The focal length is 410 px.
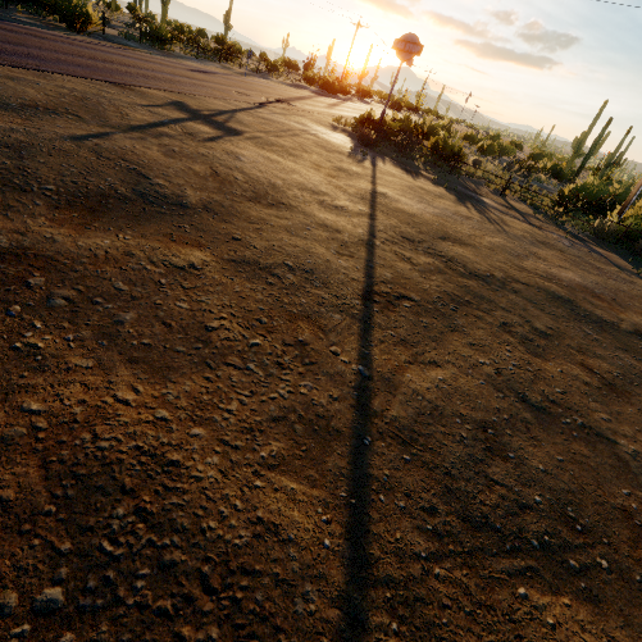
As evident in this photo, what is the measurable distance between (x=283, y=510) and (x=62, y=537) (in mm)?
1253

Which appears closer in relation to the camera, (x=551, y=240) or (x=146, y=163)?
(x=146, y=163)

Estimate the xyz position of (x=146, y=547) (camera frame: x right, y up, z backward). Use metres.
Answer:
(-0.95, -1.23, -2.26)

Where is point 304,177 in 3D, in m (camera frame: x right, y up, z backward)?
(-0.40, 3.39, -9.49)

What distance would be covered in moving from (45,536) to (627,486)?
4.90m

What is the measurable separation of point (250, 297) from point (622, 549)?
4.08 meters

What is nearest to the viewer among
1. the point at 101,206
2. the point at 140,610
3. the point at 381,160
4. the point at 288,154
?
the point at 140,610

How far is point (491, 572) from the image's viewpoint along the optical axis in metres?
2.91

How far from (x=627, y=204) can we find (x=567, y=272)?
1036 cm

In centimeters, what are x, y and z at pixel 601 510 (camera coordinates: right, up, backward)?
(248, -167, -378)

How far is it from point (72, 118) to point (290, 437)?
25.3 ft

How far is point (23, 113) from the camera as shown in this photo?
682 centimetres

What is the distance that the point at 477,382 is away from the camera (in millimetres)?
4762

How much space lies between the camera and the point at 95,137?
22.9ft

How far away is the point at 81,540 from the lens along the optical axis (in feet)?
7.21

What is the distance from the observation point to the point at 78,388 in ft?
9.66

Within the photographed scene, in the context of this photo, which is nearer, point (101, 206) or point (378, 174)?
point (101, 206)

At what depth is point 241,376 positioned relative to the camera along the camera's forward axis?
143 inches

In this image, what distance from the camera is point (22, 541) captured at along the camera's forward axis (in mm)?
2107

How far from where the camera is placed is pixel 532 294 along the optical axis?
25.8 ft

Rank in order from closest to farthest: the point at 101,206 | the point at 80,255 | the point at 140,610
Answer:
the point at 140,610 → the point at 80,255 → the point at 101,206

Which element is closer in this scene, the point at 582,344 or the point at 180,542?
the point at 180,542

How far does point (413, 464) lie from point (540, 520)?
1.08 m
